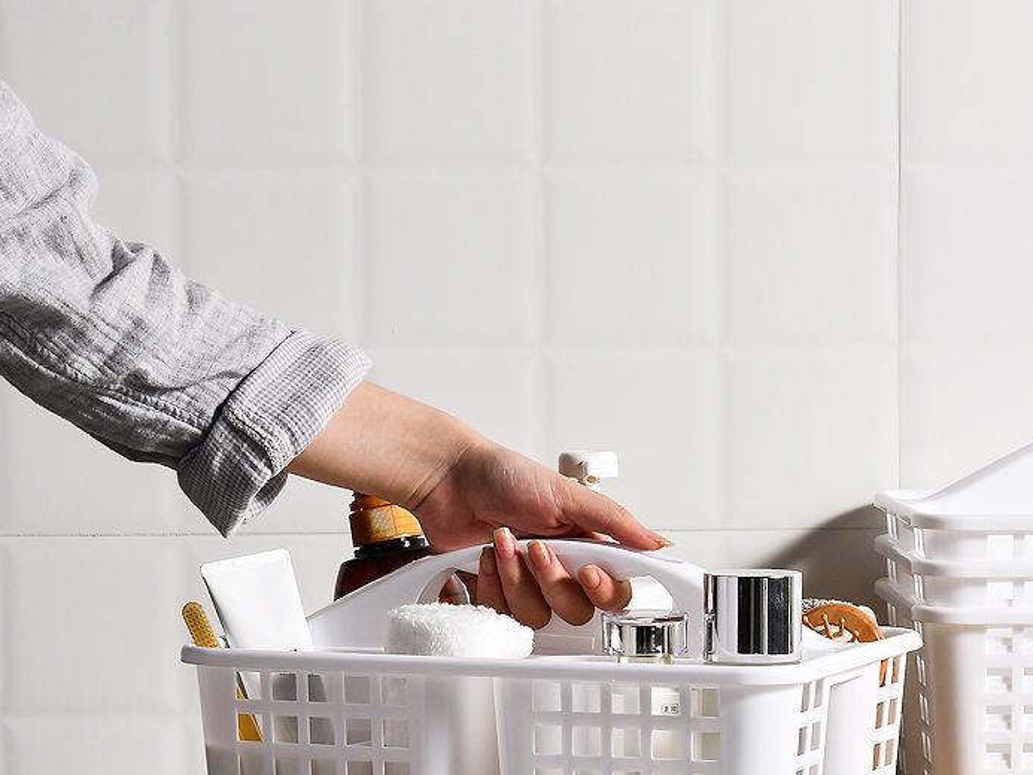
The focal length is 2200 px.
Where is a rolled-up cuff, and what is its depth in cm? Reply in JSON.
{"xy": [269, 426], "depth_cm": 110.8}
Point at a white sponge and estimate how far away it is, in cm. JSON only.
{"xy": [456, 632], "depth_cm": 108.6}
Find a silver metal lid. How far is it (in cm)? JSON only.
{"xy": [753, 616], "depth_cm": 104.5}
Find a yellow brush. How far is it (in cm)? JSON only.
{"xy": [212, 641], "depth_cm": 114.4}
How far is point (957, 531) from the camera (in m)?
1.242
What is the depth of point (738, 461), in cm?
148.7
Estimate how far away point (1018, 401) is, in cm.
149.8
